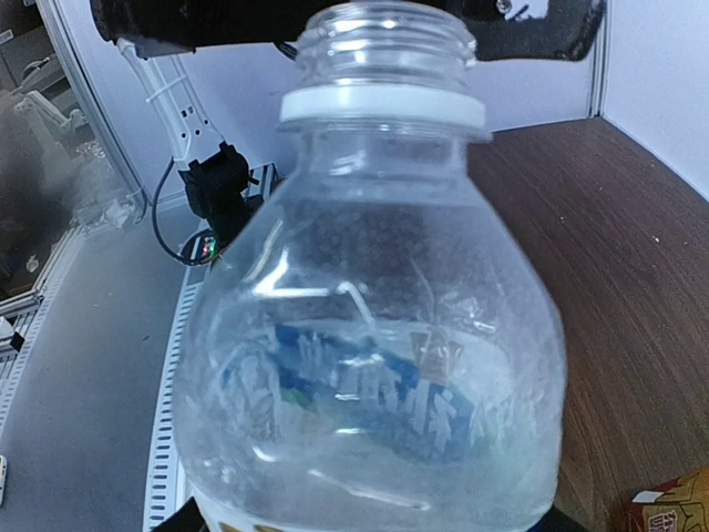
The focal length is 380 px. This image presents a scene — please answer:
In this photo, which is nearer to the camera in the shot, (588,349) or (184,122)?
(588,349)

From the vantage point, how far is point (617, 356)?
1.005ft

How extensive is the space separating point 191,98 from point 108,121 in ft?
1.07

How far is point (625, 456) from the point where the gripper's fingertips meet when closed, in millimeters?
292

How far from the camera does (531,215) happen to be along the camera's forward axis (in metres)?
0.47

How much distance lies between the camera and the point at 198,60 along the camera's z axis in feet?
1.81

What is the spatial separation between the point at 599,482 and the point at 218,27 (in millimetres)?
380

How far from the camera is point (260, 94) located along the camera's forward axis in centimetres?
62.0

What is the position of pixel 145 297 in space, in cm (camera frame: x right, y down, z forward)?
(-32.1, 5.1, 50.0)

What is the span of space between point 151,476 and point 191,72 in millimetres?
620

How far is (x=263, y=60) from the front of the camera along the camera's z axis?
1.890ft

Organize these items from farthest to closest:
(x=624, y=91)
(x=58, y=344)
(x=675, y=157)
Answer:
(x=624, y=91), (x=675, y=157), (x=58, y=344)

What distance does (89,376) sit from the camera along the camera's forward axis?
0.41 m

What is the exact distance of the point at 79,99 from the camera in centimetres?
51.4

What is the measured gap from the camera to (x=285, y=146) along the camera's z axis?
0.70 m

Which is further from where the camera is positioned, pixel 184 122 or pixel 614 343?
pixel 184 122

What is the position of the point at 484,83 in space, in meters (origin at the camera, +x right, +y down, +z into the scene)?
(0.238, -0.343, 0.636)

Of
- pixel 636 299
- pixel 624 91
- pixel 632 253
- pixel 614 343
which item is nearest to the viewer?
pixel 614 343

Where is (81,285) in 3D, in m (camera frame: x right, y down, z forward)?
(-0.513, 0.040, 0.562)

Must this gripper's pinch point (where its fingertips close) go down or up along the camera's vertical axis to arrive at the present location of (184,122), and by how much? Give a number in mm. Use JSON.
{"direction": "up", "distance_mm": 226}

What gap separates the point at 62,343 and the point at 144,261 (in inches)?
7.93

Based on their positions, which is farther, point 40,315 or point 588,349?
point 40,315

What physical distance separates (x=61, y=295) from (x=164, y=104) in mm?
449

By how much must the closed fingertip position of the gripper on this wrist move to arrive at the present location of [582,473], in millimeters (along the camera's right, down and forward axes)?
(183, 120, 149)

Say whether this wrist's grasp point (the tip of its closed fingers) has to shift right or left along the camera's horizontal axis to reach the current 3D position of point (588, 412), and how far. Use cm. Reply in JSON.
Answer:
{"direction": "right", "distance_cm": 20.4}

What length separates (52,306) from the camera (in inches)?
21.22

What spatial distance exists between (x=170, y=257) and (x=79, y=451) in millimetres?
334
